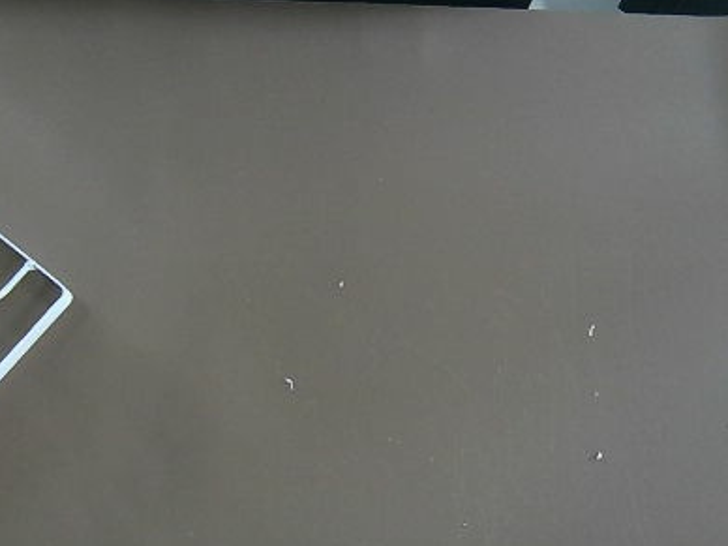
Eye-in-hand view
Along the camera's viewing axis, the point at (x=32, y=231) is 49.0 cm out.
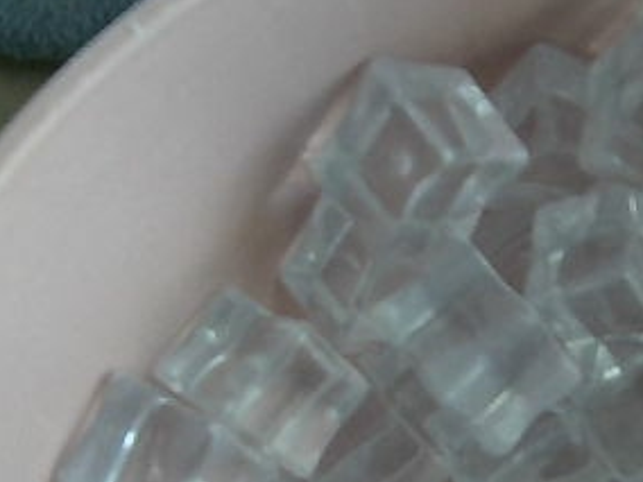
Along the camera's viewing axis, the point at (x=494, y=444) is 16.3 cm out.
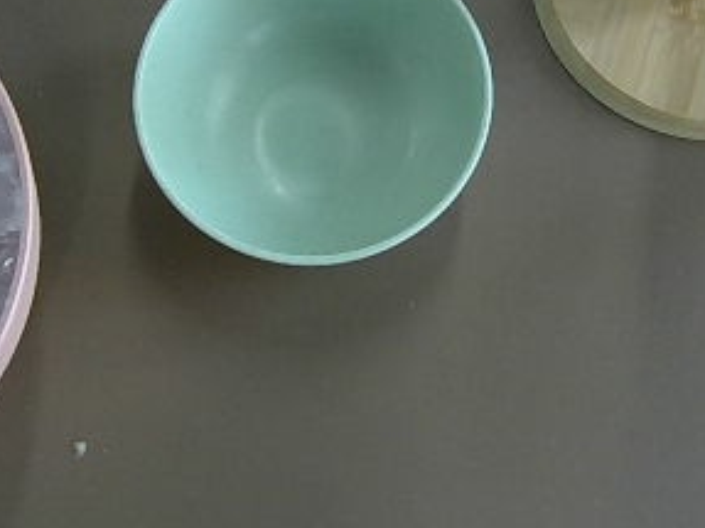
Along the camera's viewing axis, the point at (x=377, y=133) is 46.1 cm out.
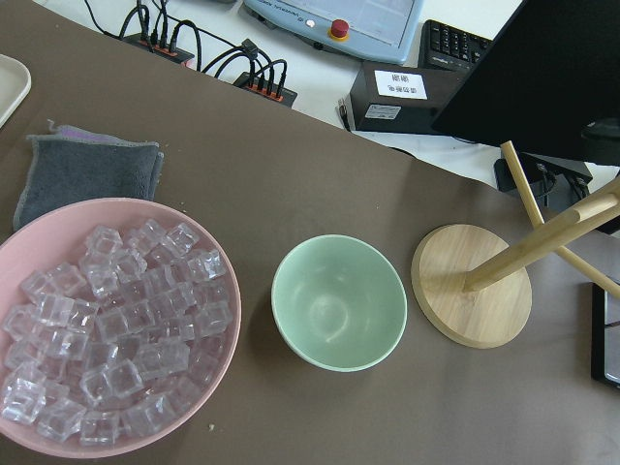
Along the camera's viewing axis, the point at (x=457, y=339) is 49.5 cm out.
